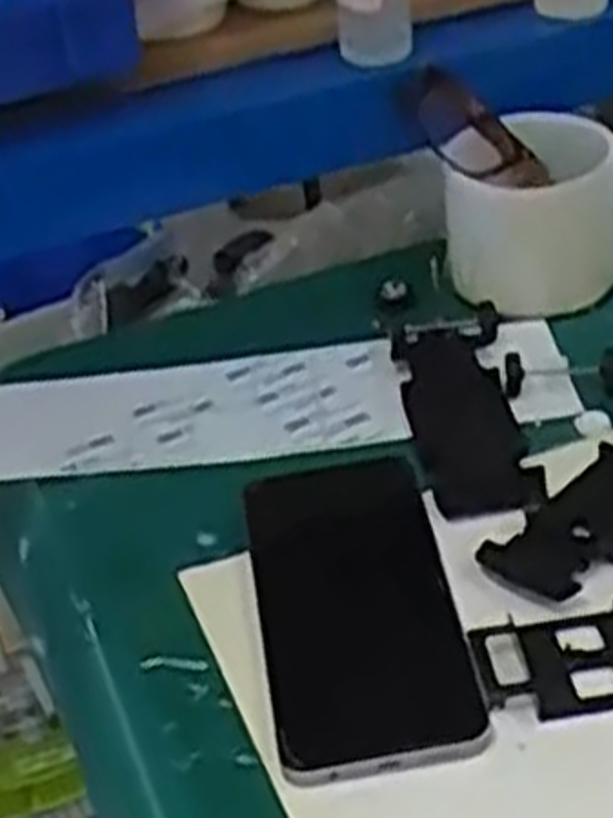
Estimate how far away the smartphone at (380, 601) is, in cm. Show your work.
Opposite edges: (336, 466), (389, 771)
Real span across the line of sight: about 12.1 cm
Span in the image = sqrt((389 - 336)^2 + (771 - 466)^2) = 310 px
Focal length: about 1400 px
Distance from the camera = focal length * real span / span in the image = 1400 * 12.1 / 310 = 54.6 cm
